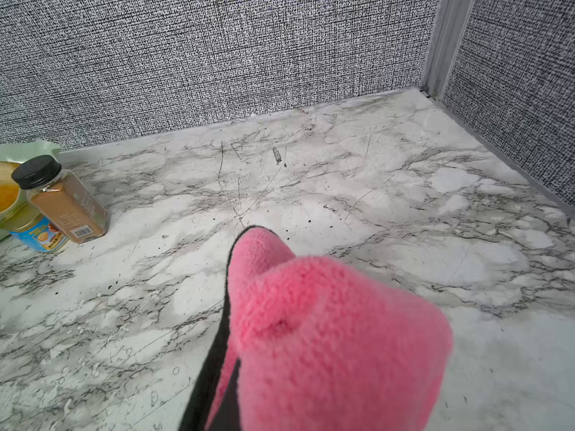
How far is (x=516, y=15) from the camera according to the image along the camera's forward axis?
36.7 centimetres

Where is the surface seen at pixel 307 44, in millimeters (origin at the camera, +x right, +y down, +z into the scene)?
(35, -287, 430)

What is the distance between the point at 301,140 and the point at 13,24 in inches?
21.05

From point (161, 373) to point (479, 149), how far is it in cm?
46.1

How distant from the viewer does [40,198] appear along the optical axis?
255 mm

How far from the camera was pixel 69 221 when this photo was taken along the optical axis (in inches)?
11.20

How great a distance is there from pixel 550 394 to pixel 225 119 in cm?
55.2

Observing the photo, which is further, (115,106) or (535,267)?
(115,106)

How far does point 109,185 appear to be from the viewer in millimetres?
406

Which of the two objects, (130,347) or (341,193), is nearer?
(130,347)

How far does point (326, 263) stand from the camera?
2.67 inches

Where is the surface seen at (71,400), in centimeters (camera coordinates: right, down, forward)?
(-18.7, 15.0, 20.0)

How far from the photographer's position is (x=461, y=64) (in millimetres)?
460

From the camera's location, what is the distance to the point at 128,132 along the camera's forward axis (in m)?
0.517

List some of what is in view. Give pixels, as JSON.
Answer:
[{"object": "pink cloth", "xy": [327, 335]}]

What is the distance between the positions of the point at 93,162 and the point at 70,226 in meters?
0.240

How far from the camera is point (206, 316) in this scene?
23.6cm

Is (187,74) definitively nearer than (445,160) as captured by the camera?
No
